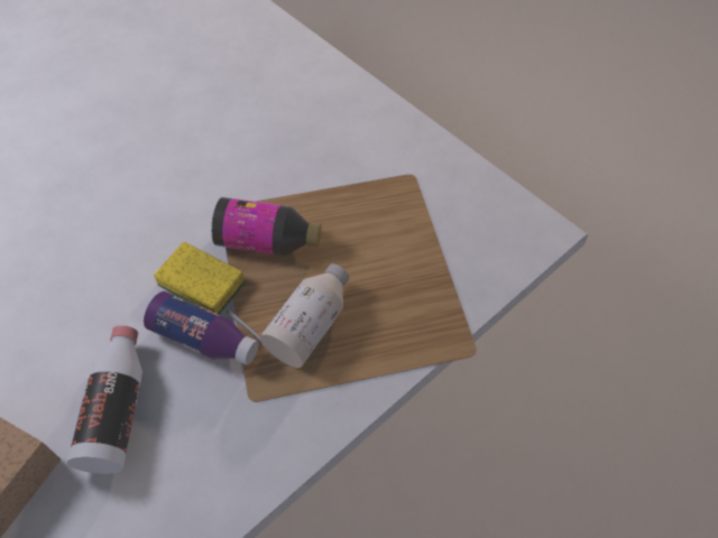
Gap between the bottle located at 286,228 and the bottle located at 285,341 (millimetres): 36
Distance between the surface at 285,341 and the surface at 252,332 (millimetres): 82
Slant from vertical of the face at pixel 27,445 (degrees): 90
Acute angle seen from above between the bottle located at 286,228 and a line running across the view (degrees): 10
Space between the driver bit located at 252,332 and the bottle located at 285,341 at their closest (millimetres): 14
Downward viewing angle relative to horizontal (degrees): 57
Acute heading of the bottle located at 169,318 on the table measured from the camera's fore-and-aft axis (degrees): 64
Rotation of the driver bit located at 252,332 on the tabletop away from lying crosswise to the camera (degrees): 43
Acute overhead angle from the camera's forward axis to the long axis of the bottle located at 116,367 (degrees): 2
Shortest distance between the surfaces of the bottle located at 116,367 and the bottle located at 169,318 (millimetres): 9
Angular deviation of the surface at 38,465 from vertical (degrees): 0
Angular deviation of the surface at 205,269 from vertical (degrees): 90
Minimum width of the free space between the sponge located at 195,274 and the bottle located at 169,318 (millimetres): 7
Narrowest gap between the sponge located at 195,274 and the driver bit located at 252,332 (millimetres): 5
